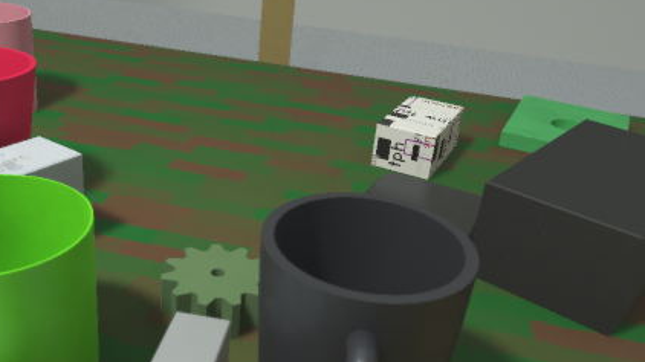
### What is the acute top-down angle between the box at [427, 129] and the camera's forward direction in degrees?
21

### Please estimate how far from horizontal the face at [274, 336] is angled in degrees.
87

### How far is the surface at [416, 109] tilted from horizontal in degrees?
0

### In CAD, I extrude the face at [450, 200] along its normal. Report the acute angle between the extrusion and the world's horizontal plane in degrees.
90

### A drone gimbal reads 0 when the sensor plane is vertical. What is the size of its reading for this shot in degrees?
25

